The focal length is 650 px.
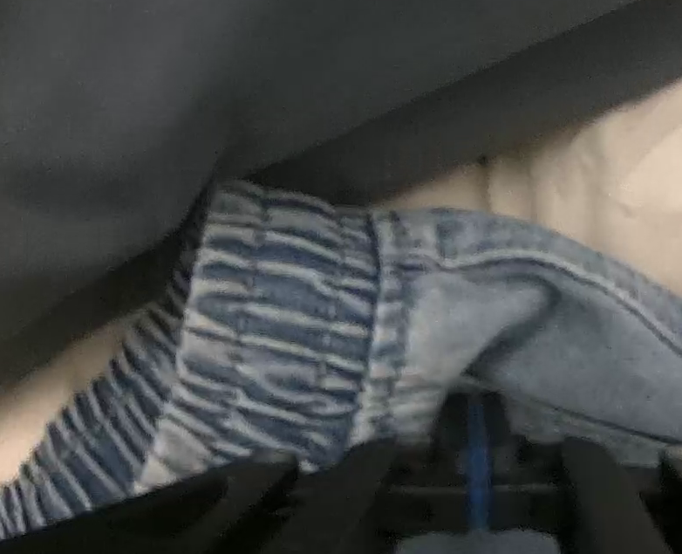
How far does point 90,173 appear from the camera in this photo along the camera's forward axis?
112 millimetres

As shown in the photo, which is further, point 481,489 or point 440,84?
point 440,84

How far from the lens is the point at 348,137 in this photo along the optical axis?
0.449 feet

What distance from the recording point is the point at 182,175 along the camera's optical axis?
12.3 centimetres

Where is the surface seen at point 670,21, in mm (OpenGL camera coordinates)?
(76, 61, -130)

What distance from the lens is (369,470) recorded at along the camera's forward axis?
0.314ft

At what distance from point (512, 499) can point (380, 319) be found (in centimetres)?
4.4

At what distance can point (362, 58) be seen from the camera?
0.119 meters

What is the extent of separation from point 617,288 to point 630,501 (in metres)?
0.055

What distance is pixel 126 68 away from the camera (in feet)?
0.334

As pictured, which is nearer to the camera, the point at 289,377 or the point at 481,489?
the point at 481,489

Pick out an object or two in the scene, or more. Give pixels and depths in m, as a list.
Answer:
- elastic waistband (287, 326): 0.130 m

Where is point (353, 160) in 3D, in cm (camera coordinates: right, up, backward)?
(0.3, 2.6, -14.3)

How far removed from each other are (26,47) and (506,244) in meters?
0.098

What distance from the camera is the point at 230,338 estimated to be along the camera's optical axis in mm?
131

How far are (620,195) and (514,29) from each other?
5.2 cm

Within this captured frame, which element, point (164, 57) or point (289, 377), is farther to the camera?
point (289, 377)

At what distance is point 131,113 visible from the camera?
0.350 feet
